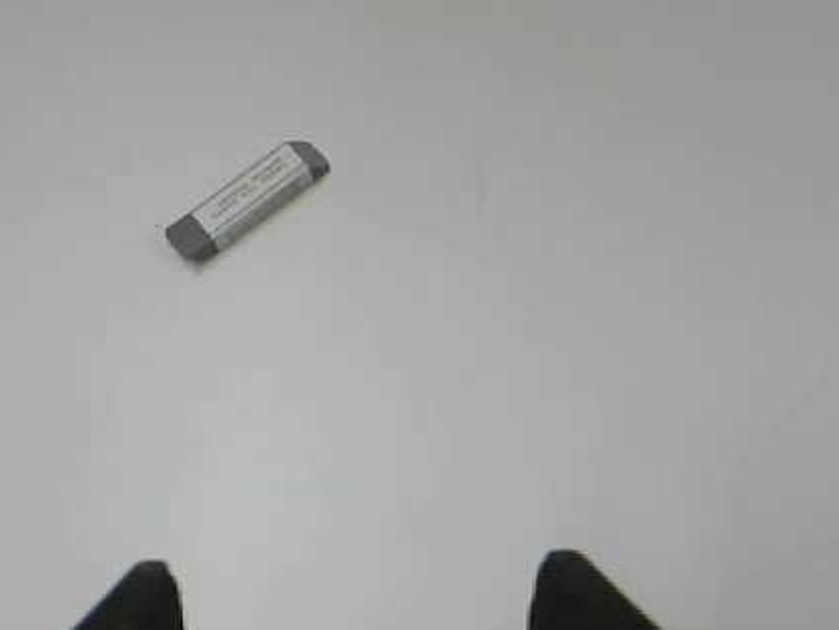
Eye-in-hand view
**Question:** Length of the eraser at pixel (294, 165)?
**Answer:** 62 mm.

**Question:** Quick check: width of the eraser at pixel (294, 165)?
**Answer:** 17 mm.

